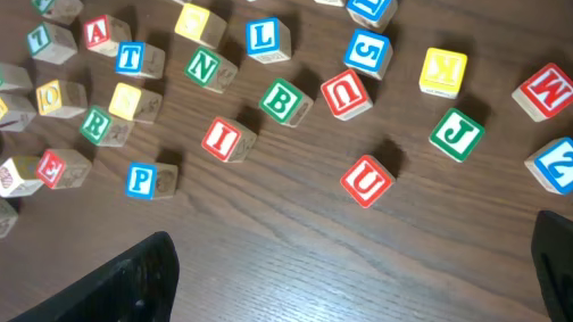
- The yellowish cube at x=445, y=63: how far in front of the fingers, along the direction the hand points in centimetres? Reply in plain English.
- Around 20.0 cm forward.
- right of the claw: the green cube at x=457, y=132? Yes or no?
- yes
- Is the yellowish cube at x=445, y=63 rightward of where the gripper currently is? Yes or no?
- yes
- Tell me whether the jaws would still fall short of the green cube at x=457, y=132 once pushed 9.8 cm along their axis. Yes or no?
- yes
